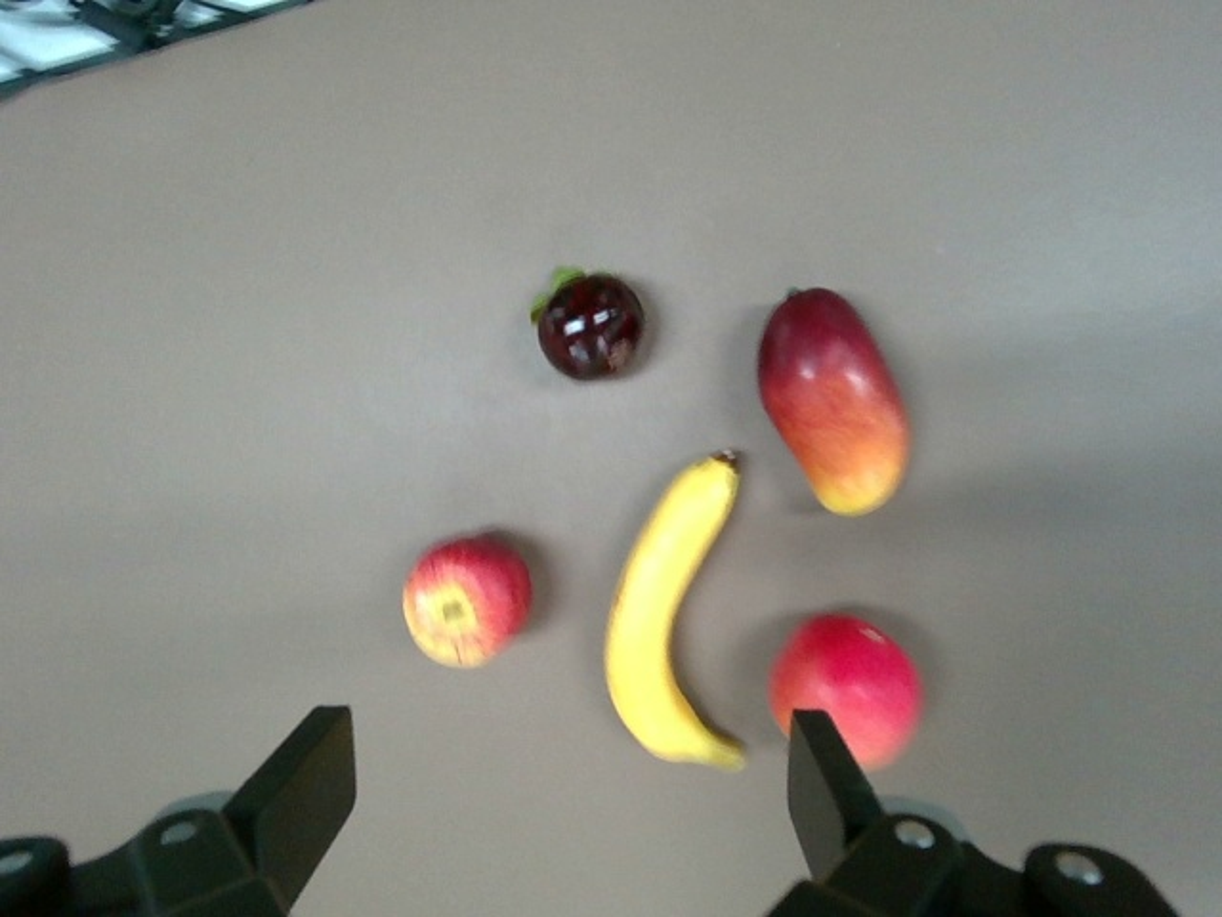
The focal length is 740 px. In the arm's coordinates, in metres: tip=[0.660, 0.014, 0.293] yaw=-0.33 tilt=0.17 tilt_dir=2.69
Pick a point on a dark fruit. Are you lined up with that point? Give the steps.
Dark fruit: at (592, 316)
Going straight down, the gripper lands at: (676, 547)
Gap right in the picture: about -0.041 m
Gap up in the picture: about 0.126 m
Picture right, in the arm's axes = (cos(yaw), sin(yaw)) = (cos(-0.33), sin(-0.33)) = (0.946, -0.324)
Picture up, in the arm's axes = (-sin(yaw), cos(yaw)) = (0.324, 0.946)
Move = gap right * picture right + gap up * picture up = -0.041 * (0.946, -0.324) + 0.126 * (0.324, 0.946) = (0.002, 0.132) m
Target = tip + move = (0.660, 0.014) + (0.002, 0.132) = (0.662, 0.146) m
Length of the move = sqrt(0.002^2 + 0.132^2) = 0.132 m
Lined up (within 0.02 m)? 0.132 >= 0.02, so no
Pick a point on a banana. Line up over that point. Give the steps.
Banana: at (690, 516)
Going straight down, the gripper lands at: (676, 547)
Gap right in the picture: about 0.008 m
Gap up in the picture: about 0.017 m
Picture right, in the arm's axes = (cos(yaw), sin(yaw)) = (cos(-0.33), sin(-0.33)) = (0.946, -0.324)
Picture up, in the arm's axes = (-sin(yaw), cos(yaw)) = (0.324, 0.946)
Move = gap right * picture right + gap up * picture up = 0.008 * (0.946, -0.324) + 0.017 * (0.324, 0.946) = (0.013, 0.013) m
Target = tip + move = (0.660, 0.014) + (0.013, 0.013) = (0.673, 0.027) m
Length of the move = sqrt(0.013^2 + 0.013^2) = 0.018 m
Lined up before moving (within 0.02 m)? 0.018 < 0.02, so yes
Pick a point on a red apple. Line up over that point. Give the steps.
Red apple: at (468, 583)
Going straight down, the gripper lands at: (676, 547)
Gap right in the picture: about -0.113 m
Gap up in the picture: about -0.018 m
Picture right, in the arm's axes = (cos(yaw), sin(yaw)) = (cos(-0.33), sin(-0.33)) = (0.946, -0.324)
Picture up, in the arm's axes = (-sin(yaw), cos(yaw)) = (0.324, 0.946)
Move = gap right * picture right + gap up * picture up = -0.113 * (0.946, -0.324) + (-0.018) * (0.324, 0.946) = (-0.113, 0.020) m
Target = tip + move = (0.660, 0.014) + (-0.113, 0.020) = (0.547, 0.034) m
Length of the move = sqrt((-0.113)^2 + 0.020^2) = 0.115 m
Lined up before moving (within 0.02 m)? 0.115 >= 0.02, so no
